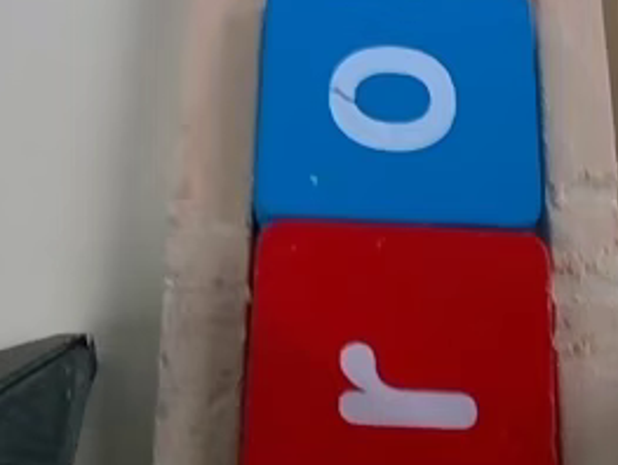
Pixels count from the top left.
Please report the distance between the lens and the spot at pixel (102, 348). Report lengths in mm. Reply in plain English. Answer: It's 108 mm away.
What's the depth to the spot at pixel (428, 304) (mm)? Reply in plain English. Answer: Around 93 mm.
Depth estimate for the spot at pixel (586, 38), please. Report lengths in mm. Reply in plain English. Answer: Approximately 112 mm.
